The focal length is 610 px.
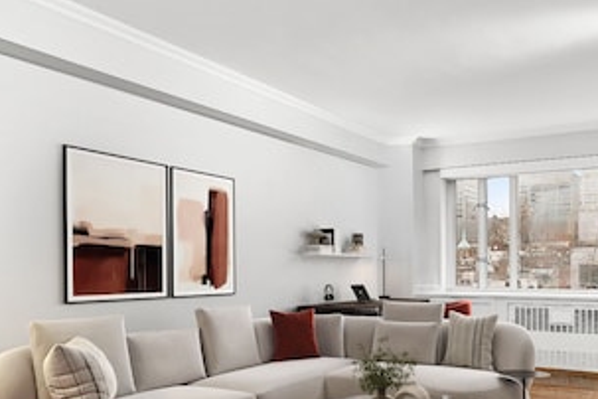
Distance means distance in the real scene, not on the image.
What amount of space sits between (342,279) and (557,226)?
270cm

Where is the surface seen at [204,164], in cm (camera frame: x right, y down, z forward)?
(-76, -26, 535)

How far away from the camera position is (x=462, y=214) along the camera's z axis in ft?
25.8

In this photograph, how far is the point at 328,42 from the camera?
462 centimetres

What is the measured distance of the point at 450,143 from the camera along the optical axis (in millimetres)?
7750

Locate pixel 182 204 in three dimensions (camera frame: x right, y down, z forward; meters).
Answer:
(-0.90, 0.06, 5.07)

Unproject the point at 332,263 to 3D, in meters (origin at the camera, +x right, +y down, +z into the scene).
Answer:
(0.39, 0.72, 6.75)

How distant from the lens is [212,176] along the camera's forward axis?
17.6 ft

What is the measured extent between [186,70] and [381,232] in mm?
3593

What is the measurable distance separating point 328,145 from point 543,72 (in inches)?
92.1

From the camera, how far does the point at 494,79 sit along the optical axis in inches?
209

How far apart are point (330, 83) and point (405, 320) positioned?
219cm

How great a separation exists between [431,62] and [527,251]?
3.41 meters

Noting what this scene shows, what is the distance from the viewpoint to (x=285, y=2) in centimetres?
399

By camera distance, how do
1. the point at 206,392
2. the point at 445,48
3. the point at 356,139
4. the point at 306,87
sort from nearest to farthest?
1. the point at 206,392
2. the point at 445,48
3. the point at 306,87
4. the point at 356,139

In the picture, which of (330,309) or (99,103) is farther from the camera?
(330,309)

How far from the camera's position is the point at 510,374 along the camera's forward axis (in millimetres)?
4363

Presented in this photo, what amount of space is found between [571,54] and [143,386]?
3918 millimetres

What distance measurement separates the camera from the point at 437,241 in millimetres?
7883

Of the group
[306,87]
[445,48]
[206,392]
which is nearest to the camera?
[206,392]

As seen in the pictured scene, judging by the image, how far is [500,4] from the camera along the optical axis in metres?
3.86

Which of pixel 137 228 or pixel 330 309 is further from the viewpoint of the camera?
pixel 330 309

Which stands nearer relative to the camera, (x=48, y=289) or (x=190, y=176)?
(x=48, y=289)
